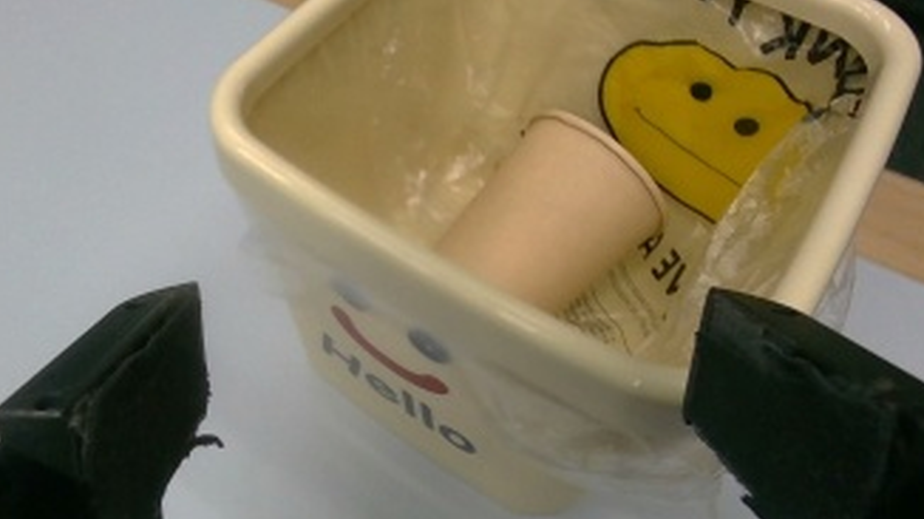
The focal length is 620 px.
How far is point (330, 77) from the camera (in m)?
0.20
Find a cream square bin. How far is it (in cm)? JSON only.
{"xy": [409, 378], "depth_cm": 20.0}
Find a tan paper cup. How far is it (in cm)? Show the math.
Pixel: (556, 214)
Opposite edges: (497, 174), (613, 265)
Size in pixels = √((613 − 497)² + (265 − 174)²) = 147 px
Physical size ≈ 5.8 cm
Depth = focal length × physical size / size in pixels = 620 × 5.8 / 147 = 24.5 cm
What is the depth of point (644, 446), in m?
0.14
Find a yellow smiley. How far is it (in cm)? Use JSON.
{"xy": [693, 109], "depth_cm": 23.5}
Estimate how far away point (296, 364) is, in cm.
28.5
